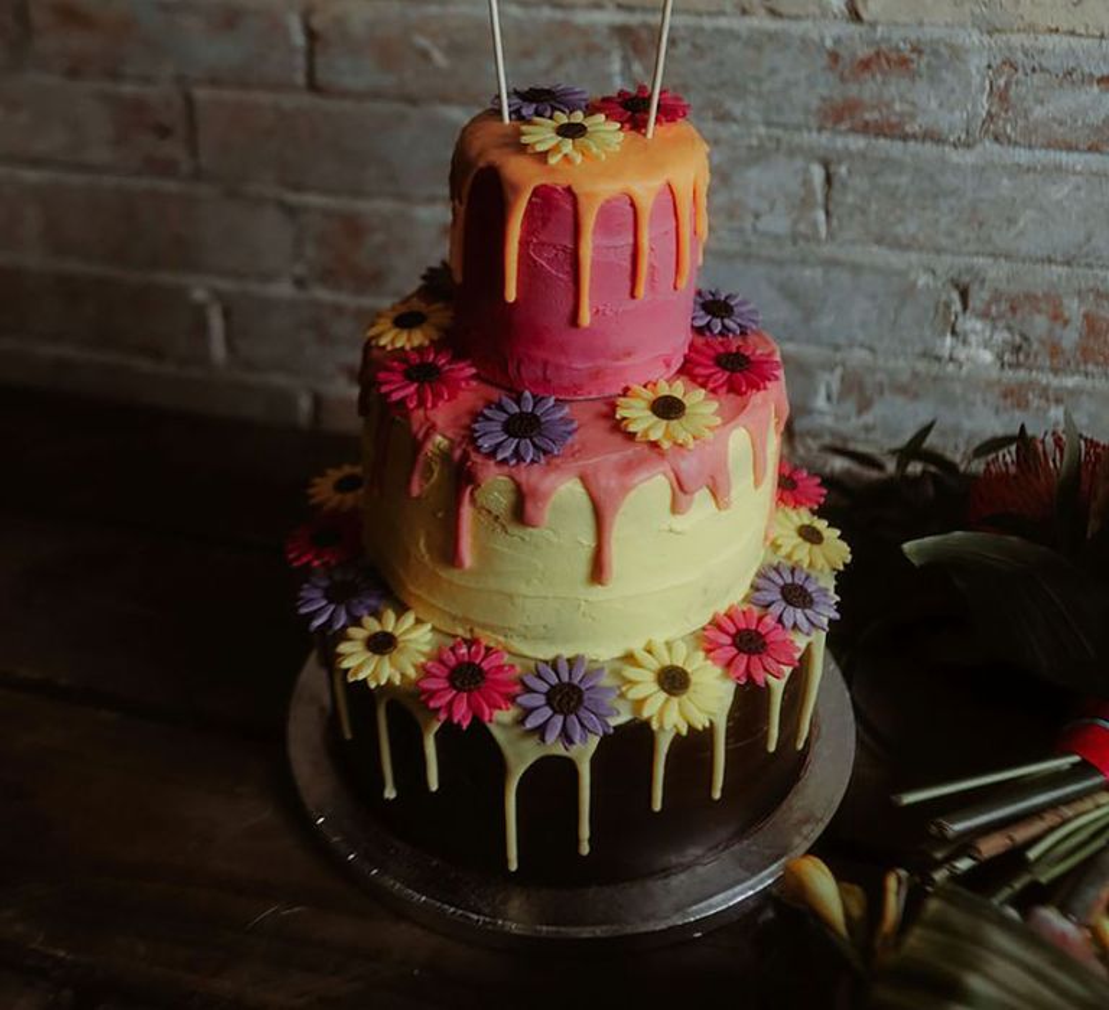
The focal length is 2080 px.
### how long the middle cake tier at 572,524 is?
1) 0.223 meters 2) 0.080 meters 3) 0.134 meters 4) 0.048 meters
1)

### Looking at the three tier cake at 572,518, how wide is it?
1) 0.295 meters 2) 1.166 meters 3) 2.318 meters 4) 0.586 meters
1)

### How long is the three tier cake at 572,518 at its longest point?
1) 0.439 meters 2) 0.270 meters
1)

